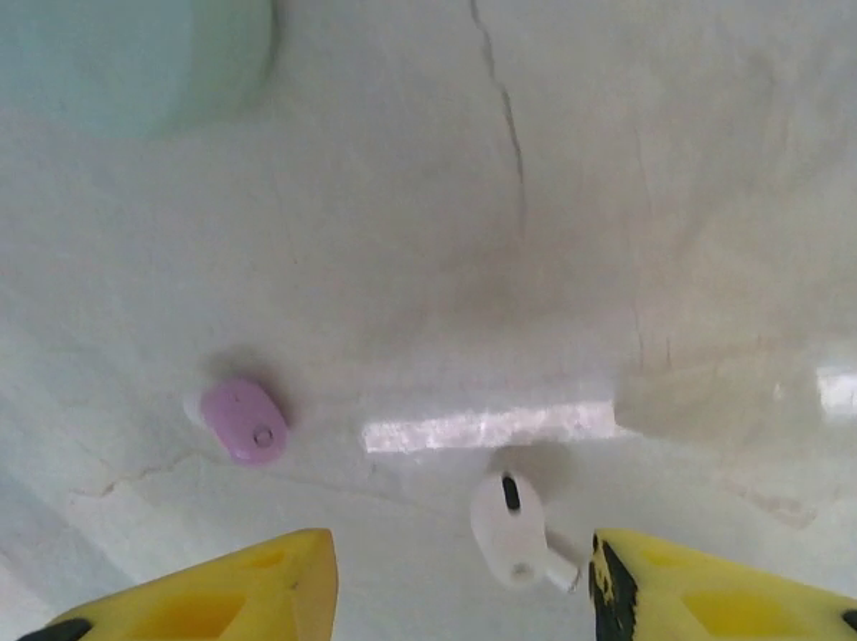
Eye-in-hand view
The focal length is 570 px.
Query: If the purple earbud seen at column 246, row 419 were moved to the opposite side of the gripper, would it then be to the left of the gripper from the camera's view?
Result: no
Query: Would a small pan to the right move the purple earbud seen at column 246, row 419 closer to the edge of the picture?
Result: yes
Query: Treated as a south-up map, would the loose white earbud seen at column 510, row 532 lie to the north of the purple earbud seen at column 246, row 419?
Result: yes
